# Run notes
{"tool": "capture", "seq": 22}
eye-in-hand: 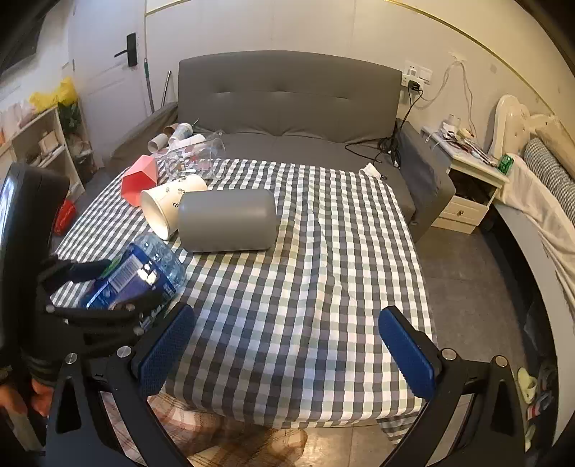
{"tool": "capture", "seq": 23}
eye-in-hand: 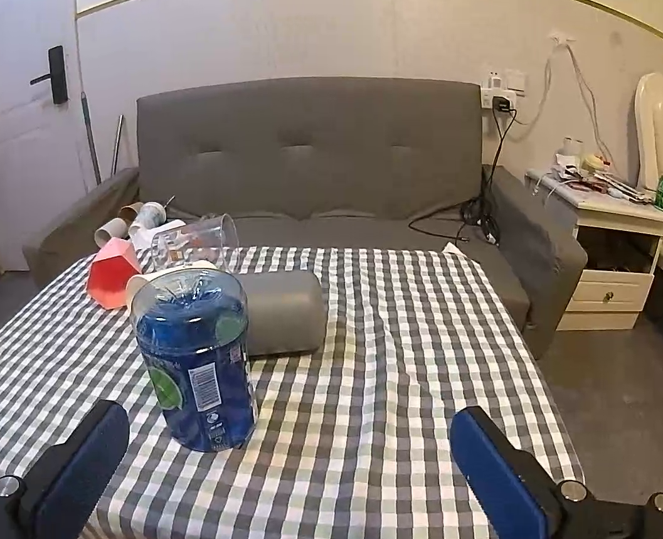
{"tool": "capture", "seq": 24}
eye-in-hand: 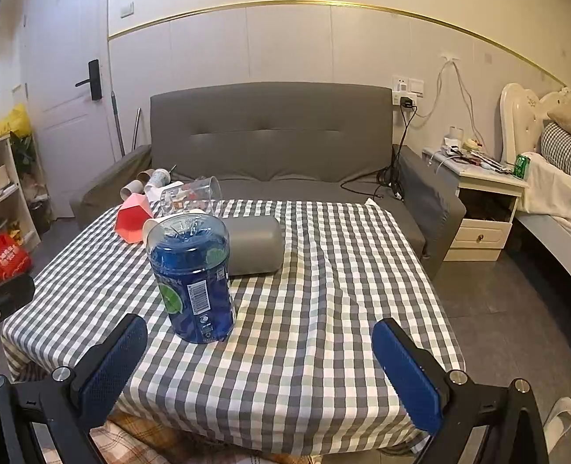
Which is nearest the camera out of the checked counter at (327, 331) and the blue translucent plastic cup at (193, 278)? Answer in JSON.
{"result": "blue translucent plastic cup"}
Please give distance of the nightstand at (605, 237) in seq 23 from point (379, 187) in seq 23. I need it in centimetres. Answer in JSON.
{"result_cm": 83.5}
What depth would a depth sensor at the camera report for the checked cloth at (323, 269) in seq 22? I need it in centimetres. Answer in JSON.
{"result_cm": 24.2}
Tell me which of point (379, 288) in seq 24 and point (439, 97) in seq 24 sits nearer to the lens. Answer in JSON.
{"result": "point (379, 288) in seq 24"}
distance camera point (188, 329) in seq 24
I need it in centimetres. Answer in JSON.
{"result_cm": 22.5}
